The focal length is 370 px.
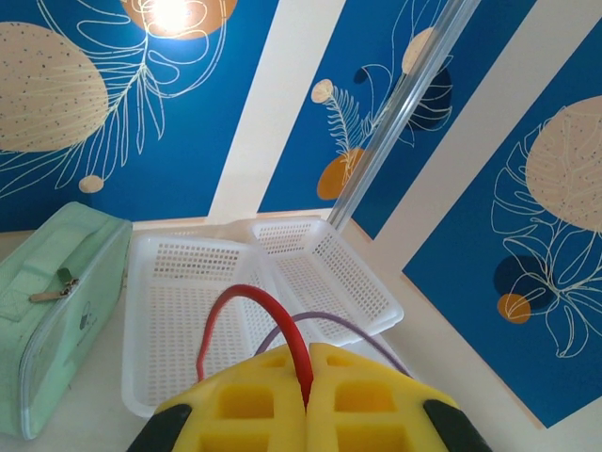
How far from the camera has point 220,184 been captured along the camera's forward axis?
74.1 centimetres

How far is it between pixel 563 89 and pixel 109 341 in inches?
35.27

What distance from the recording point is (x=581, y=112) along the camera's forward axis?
62.3 cm

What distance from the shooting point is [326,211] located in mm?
1027

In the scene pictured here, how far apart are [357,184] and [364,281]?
251 millimetres

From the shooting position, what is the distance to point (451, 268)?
0.821 m

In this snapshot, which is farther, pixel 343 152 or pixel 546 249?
pixel 343 152

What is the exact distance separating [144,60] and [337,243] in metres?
0.620

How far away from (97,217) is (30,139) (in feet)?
0.433

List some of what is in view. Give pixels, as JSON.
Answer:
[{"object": "red cable", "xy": [287, 325]}]

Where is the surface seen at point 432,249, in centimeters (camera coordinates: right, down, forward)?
(30.2, 5.5, 85.4)

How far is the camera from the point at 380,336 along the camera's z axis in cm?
89.8

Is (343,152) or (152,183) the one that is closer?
(152,183)

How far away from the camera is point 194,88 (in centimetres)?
57.4

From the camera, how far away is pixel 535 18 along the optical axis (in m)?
0.662

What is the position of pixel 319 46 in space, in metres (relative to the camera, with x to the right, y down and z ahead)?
(0.031, -0.313, 0.646)

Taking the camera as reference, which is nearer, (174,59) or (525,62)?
(174,59)

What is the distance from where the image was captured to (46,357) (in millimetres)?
401
